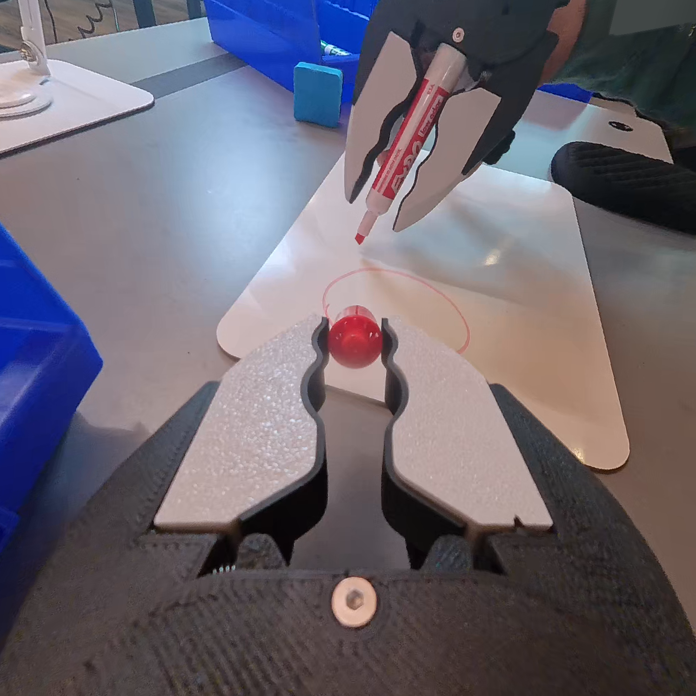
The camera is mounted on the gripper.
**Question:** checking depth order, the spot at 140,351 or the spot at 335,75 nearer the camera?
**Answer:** the spot at 140,351

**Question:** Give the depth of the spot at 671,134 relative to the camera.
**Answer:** 709 millimeters

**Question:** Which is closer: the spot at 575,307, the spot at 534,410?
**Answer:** the spot at 534,410

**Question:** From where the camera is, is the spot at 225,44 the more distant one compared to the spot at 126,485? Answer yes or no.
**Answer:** yes

